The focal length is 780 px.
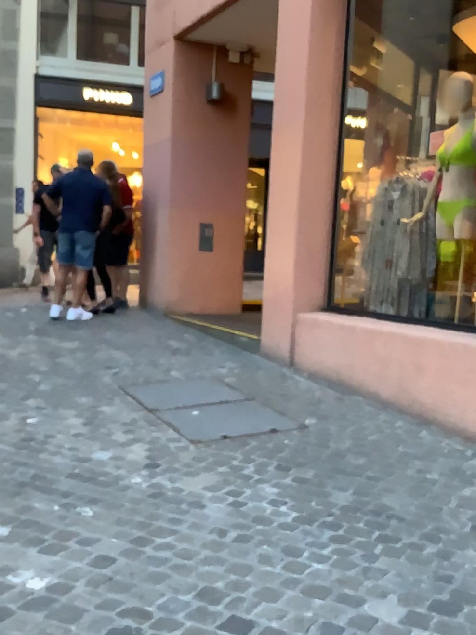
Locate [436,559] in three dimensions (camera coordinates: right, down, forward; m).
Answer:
(0.69, 0.84, 2.67)

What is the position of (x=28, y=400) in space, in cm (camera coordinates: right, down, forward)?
(-132, 52, 487)

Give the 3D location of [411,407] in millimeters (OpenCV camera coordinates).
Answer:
(1031, 537, 4594)

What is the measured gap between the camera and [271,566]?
2.61m

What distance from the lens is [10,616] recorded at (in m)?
2.27

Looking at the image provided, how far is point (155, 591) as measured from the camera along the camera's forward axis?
2418mm

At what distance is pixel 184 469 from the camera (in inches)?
143

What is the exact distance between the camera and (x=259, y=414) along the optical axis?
4.57m

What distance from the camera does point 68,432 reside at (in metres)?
4.21

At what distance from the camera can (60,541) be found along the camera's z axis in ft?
9.21

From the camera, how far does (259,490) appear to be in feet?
11.0

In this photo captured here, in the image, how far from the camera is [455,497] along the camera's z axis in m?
3.26
